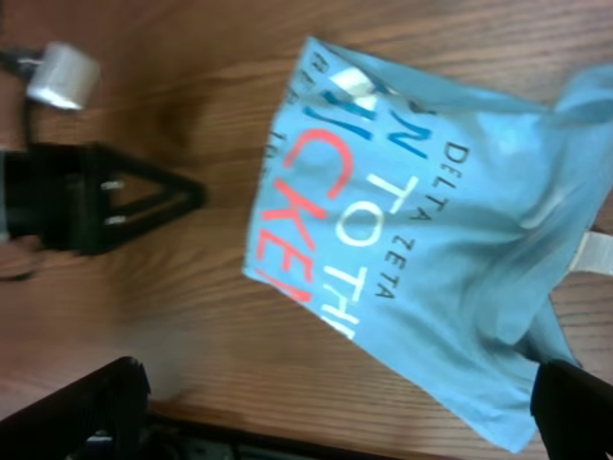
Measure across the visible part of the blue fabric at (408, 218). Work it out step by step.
Real span ≈ 23.2 cm
Edges: (260, 181), (570, 260)
Span in the image = √((570 - 260)² + (260 - 181)²) = 320 px
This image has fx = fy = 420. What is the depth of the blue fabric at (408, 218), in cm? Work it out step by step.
Depth = focal length · real span / span in the image = 420 · 23.2 / 320 = 30.4 cm
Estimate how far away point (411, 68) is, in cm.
30.3
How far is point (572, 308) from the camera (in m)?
0.293
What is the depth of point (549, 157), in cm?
25.7
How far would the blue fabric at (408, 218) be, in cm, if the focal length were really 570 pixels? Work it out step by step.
Depth = focal length · real span / span in the image = 570 · 23.2 / 320 = 41.3 cm
